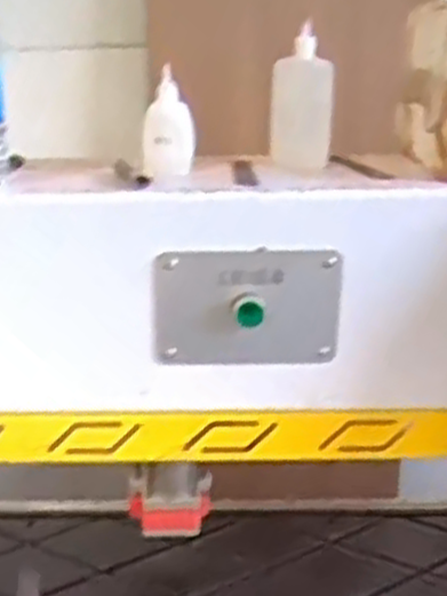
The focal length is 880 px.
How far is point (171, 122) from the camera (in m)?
0.749
